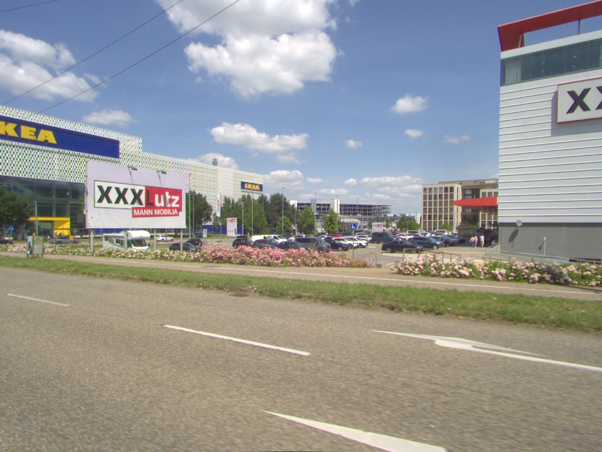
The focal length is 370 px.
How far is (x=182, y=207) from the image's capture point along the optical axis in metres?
30.0

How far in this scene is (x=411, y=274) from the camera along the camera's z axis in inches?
496

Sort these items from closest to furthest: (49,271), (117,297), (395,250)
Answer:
(117,297)
(49,271)
(395,250)

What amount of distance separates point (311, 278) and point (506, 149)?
154 ft

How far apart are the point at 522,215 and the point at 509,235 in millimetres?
2773

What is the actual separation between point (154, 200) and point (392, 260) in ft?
69.5

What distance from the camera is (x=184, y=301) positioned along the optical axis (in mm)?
8438

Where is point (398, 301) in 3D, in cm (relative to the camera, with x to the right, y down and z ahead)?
(205, 153, 784)

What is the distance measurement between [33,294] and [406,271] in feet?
36.0

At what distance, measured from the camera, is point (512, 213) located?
159 ft

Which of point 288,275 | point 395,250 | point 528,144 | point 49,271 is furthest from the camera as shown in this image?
point 528,144

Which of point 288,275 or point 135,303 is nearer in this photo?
point 135,303

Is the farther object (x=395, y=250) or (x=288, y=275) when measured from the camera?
(x=395, y=250)

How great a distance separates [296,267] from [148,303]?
28.4ft

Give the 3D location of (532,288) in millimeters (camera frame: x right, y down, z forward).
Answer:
(6100, 1596, 9906)

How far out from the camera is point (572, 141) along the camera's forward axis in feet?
148

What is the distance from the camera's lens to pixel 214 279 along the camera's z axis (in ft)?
35.3

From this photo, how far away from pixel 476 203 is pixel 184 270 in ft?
153

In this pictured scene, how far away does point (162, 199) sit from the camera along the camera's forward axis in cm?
2832

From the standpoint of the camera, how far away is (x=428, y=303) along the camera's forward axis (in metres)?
7.56

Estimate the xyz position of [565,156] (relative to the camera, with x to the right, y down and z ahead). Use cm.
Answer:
(3178, -804, 4558)

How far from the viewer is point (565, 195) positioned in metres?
45.6

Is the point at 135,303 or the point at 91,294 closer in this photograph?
the point at 135,303
